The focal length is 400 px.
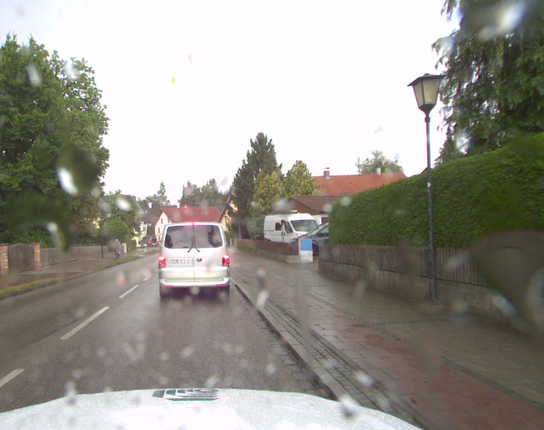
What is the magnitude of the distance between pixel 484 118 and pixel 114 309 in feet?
29.0

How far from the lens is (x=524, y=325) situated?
6307 mm

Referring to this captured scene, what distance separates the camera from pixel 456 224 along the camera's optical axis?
25.2 ft

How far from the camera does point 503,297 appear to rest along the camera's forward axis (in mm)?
6653

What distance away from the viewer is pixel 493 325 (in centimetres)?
652

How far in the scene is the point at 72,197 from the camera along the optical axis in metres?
21.5

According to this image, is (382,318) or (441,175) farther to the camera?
(441,175)

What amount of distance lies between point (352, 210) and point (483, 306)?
5.46 metres

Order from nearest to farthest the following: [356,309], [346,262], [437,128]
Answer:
[356,309]
[437,128]
[346,262]

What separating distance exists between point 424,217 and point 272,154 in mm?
28755

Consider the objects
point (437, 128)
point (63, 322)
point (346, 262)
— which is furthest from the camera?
point (346, 262)

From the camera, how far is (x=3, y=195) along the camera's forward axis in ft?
61.7

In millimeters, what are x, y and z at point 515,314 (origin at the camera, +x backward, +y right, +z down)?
(-6419, 3226, 1385)

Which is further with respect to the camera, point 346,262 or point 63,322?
point 346,262

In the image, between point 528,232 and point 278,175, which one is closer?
point 528,232

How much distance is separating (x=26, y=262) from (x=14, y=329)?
46.6 feet

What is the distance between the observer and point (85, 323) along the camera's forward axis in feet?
22.1

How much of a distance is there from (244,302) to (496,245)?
5.00 metres

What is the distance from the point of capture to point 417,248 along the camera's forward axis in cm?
896

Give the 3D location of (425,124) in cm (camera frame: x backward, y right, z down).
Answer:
(-813, 261, -158)

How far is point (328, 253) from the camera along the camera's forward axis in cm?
1447

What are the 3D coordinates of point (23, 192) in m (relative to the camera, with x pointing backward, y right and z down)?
(-17.97, -12.39, -1.18)

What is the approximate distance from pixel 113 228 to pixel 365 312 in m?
46.8
